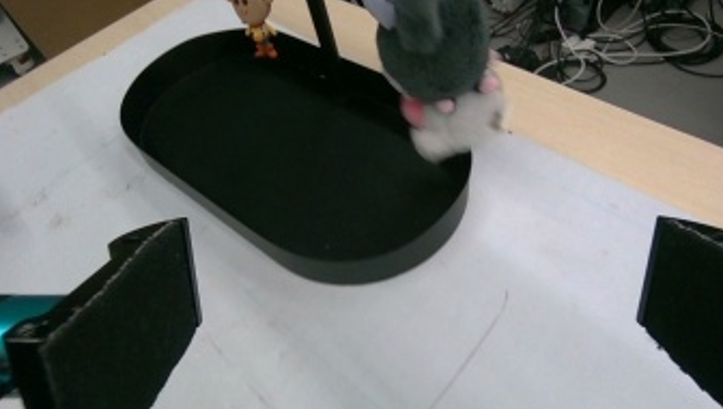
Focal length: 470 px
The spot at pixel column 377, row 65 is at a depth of 43 centimeters.
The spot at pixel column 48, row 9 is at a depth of 154 centimeters.
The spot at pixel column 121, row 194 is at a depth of 36 centimeters.
